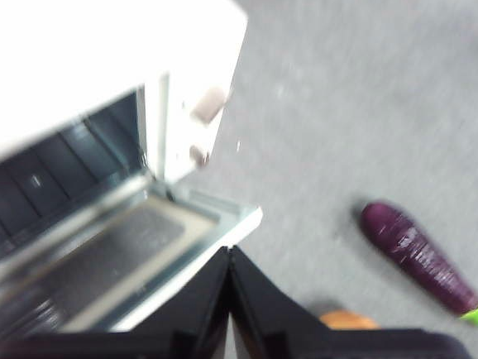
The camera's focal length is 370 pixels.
Would the eggplant at 420,259 get closer to the centre if the camera's view shifted right?
A. no B. yes
B.
Name the side of the eggplant at 420,259 where the potato at 348,319 is, left or right.
A. left B. right
A.
